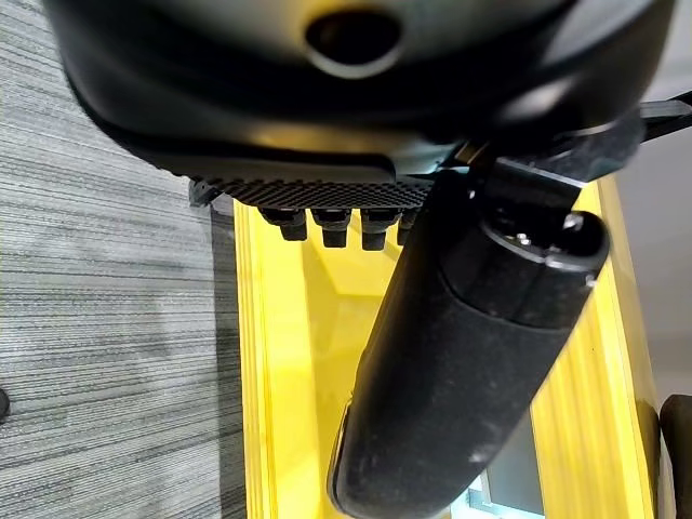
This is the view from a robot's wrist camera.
Please tell me the depth of the surface at [106, 446] as seen from the camera. Measure in inches. Answer in a sentence. -> The camera is separated from the surface at [106, 446] by 18.7 in.
What's the distance from my viewpoint to the surface at [240, 107] in inches? Answer in a sentence. -> The surface at [240, 107] lies at roughly 1.9 in from the camera.
i need the depth for the surface at [368, 478]
Measure in inches. Answer in a sentence. -> The z-distance from the camera to the surface at [368, 478] is 3.1 in.
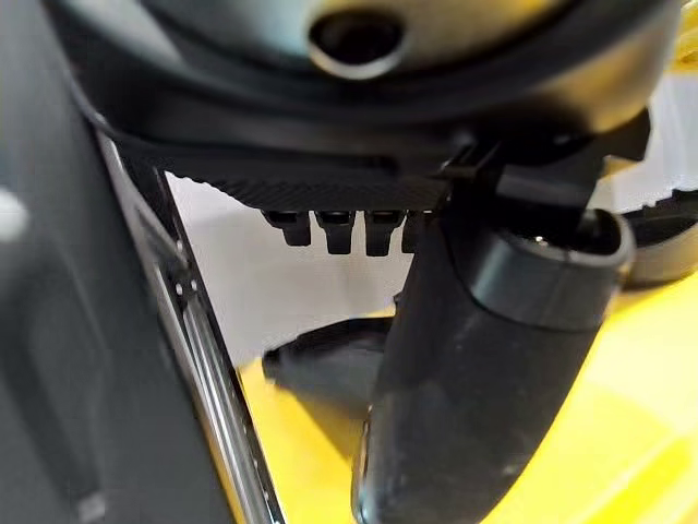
Please tell me the depth of the surface at [67, 123] as seen from the camera. Measure in inches. Answer in a sentence. -> The camera is separated from the surface at [67, 123] by 3.0 in.
What's the distance from my viewpoint to the surface at [578, 335] in inches? Answer in a sentence. -> The surface at [578, 335] lies at roughly 2.4 in from the camera.
i need the depth for the surface at [3, 200]
Measure in inches. Answer in a sentence. -> The z-distance from the camera to the surface at [3, 200] is 2.8 in.
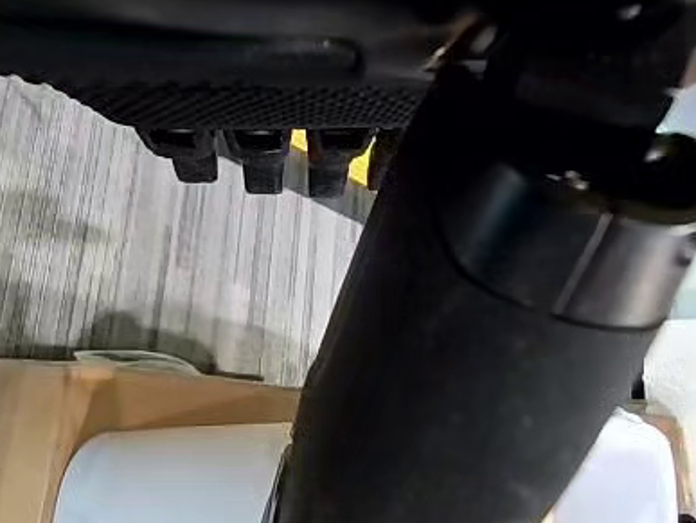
Please tell me the depth of the surface at [103, 378] as seen from the camera. Measure in inches. Answer in a sentence. -> The camera is separated from the surface at [103, 378] by 14.4 in.
What's the distance from my viewpoint to the surface at [448, 315] in inches? Answer in a sentence. -> The surface at [448, 315] lies at roughly 2.4 in from the camera.
i need the depth for the surface at [144, 324]
Measure in inches. Answer in a sentence. -> The z-distance from the camera to the surface at [144, 324] is 23.8 in.
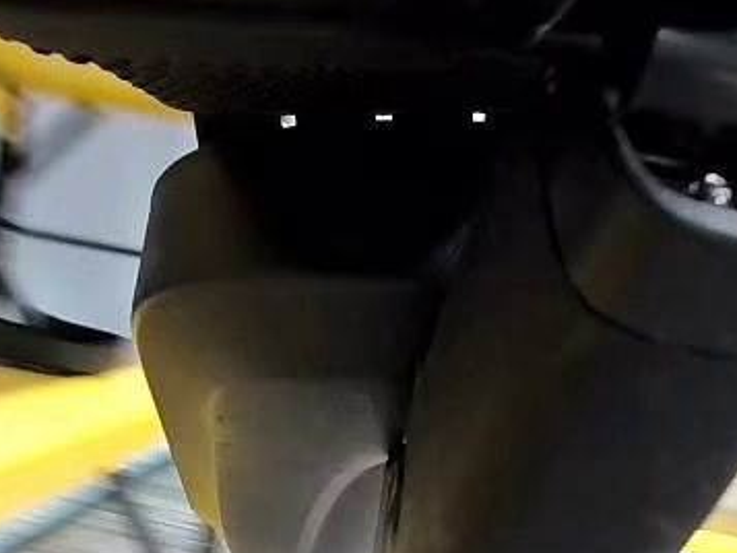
Please tell me the depth of the surface at [285, 372] as seen from the camera. Measure in inches. Answer in a sentence. -> The camera is separated from the surface at [285, 372] by 3.7 in.
What's the distance from my viewpoint to the surface at [366, 457] in inches? Answer in a sentence. -> The surface at [366, 457] lies at roughly 3.9 in from the camera.
i need the depth for the surface at [533, 291]
Measure in inches. Answer in a sentence. -> The z-distance from the camera to the surface at [533, 291] is 2.5 in.
